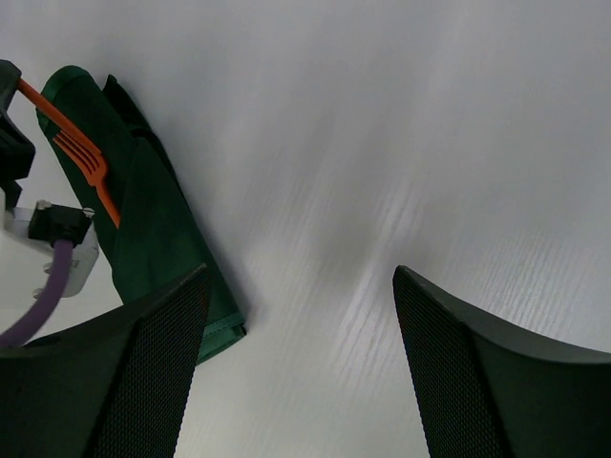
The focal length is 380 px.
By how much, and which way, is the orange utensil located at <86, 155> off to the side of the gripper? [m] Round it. Around 0.17 m to the left.
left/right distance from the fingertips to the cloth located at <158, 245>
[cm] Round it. That's 10 cm to the left.
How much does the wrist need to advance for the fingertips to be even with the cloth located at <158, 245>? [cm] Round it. Approx. 7 cm.
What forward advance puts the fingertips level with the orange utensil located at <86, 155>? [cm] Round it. 14 cm ahead.
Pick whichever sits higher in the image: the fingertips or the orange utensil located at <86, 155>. The orange utensil located at <86, 155> is higher in the image.
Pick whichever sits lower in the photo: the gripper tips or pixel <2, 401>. In the photo, pixel <2, 401> appears lower than the gripper tips.
